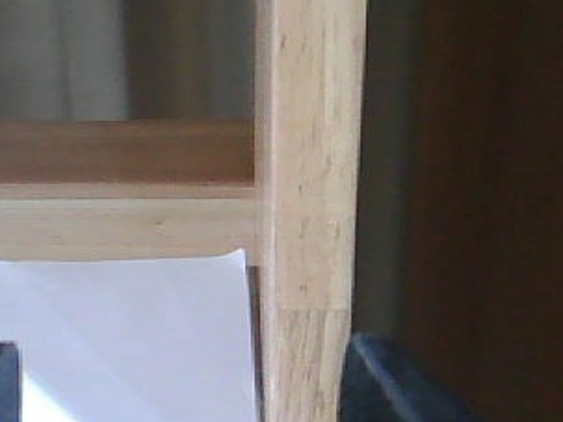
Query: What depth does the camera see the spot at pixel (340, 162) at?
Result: 18.2 cm.
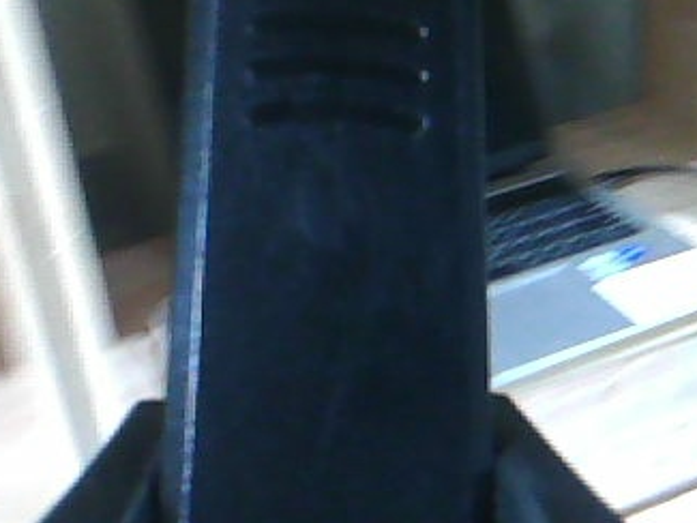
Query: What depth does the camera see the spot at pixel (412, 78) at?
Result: 10.2 cm.
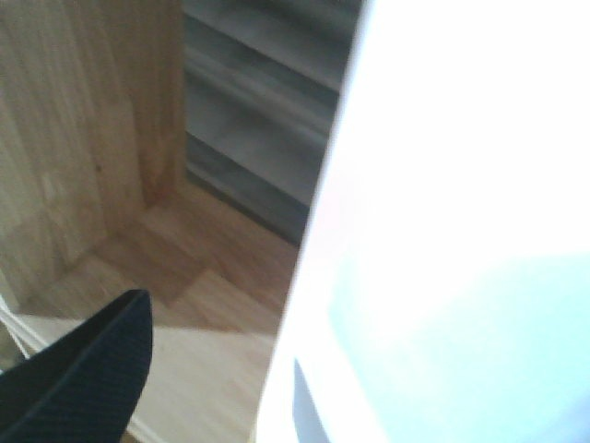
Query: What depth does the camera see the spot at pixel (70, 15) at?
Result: 42.6 cm.
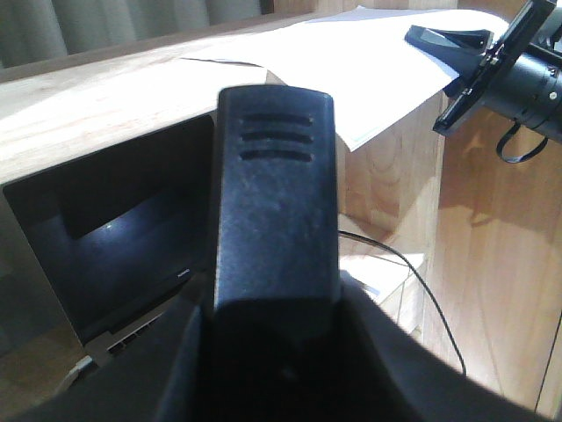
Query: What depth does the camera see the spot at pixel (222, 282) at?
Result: 9.3 cm.
